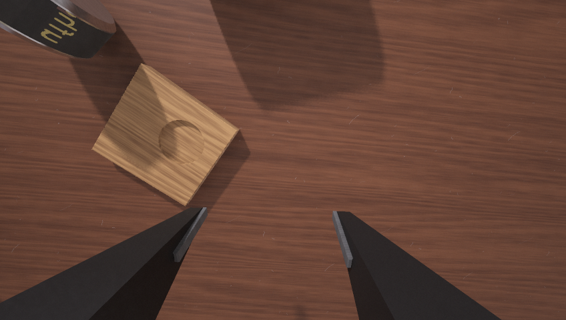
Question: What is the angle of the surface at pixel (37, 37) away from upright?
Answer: 27°

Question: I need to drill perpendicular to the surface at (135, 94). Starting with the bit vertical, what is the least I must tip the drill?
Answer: 0°

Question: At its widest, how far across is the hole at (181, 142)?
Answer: 3.9 centimeters

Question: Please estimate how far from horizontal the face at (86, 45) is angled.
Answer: 88°

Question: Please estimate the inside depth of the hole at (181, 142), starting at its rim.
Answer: 0.4 centimeters

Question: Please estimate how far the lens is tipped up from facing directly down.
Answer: 13°

